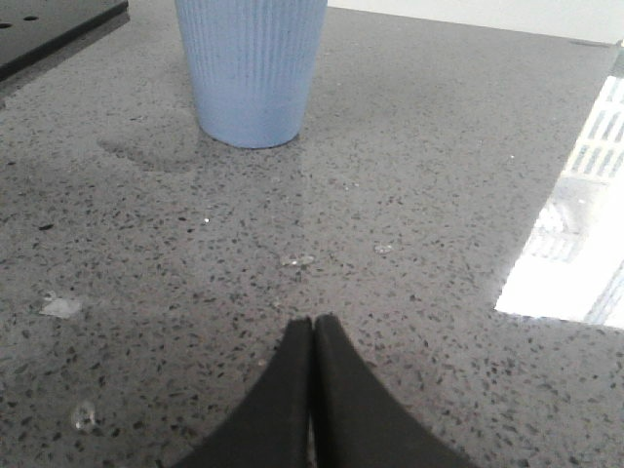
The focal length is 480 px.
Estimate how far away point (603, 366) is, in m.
0.165
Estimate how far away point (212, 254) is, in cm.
18.7
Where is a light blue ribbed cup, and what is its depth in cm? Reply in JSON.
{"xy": [250, 49], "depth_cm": 21.1}
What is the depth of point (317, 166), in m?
0.248
